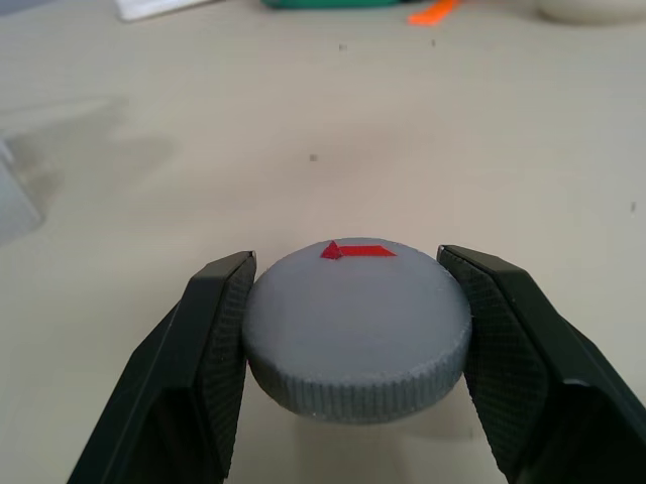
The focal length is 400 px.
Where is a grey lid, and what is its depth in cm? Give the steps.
Location: (356, 327)
Edge pixels: (243, 323), (469, 337)
Span in pixels = sqrt((469 - 243)^2 + (337 - 323)^2) = 226 px
Physical span ≈ 4.4 cm
Depth = focal length * physical span / span in pixels = 400 * 4.4 / 226 = 7.8 cm
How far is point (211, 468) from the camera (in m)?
0.064
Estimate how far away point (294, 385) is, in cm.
6.8
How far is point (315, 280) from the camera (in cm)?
8.6
